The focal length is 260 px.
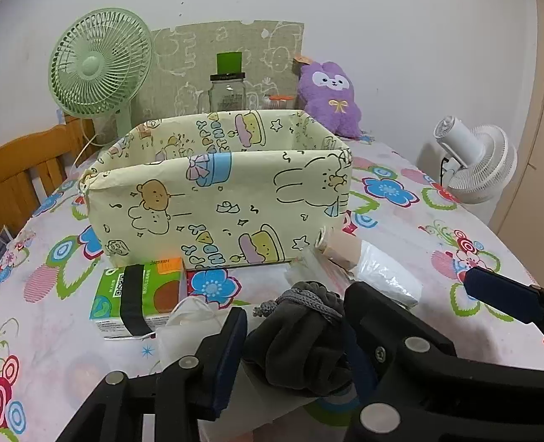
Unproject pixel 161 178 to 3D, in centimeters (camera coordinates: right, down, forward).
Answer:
(-6.9, -2.7, 14.8)

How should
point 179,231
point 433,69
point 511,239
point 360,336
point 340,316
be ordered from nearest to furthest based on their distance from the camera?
point 360,336
point 340,316
point 179,231
point 433,69
point 511,239

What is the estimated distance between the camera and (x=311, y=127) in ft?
0.783

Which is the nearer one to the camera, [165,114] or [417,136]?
[165,114]

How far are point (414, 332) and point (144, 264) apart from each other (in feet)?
0.602

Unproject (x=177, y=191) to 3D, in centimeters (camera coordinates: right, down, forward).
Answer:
(-6.0, -2.0, 15.6)

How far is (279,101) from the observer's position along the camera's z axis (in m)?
0.532

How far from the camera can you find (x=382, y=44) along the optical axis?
0.550 m

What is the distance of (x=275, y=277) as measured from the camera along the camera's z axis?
7.92 inches

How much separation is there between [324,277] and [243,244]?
0.066 m

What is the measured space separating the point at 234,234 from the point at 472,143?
74.4 centimetres

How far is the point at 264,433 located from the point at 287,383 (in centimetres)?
4.9

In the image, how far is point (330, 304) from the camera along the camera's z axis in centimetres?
11.0

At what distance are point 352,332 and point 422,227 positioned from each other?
0.749ft

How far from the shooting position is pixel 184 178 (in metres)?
0.151

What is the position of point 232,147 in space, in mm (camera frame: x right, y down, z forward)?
(-47, -87, 292)

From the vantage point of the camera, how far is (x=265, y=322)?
0.104 metres

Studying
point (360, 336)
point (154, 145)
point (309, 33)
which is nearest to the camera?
point (360, 336)

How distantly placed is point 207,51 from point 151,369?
2.120 feet

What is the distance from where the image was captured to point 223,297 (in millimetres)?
185

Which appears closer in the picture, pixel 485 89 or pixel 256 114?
pixel 256 114

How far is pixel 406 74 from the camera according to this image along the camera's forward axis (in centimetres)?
60.5

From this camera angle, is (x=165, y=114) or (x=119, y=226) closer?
(x=119, y=226)
